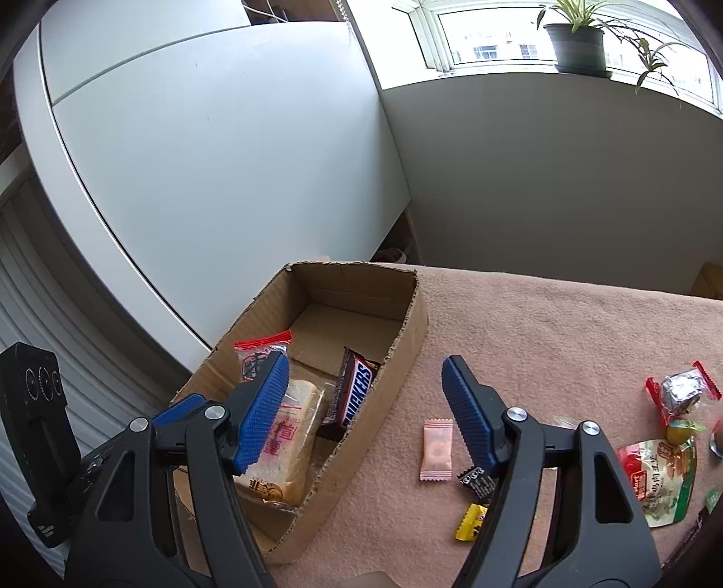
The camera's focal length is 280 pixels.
I want to know how far the cardboard box @ (406, 344) is from the camera.
a. 0.047 meters
b. 0.414 meters
c. 0.097 meters
d. 0.200 meters
d.

From the viewpoint of this shot, is pixel (586, 273) under 0.3 meters away?
a. Yes
b. No
b.

what depth is the pink sachet @ (437, 448) at
a. 0.093 meters
b. 0.170 meters
c. 0.311 meters
d. 0.571 meters
b.

Would you say the wrapped bread slice @ (288, 443) is behind the black candy @ (475, 480), depth-wise, from the camera's view?
a. No
b. Yes
b.

Camera-to-pixel (542, 189) range?
a. 0.251 meters
b. 0.527 meters
c. 0.120 meters
b.

Estimate the distance between the camera and pixel (537, 111).
a. 0.682 meters
b. 0.411 meters
b.

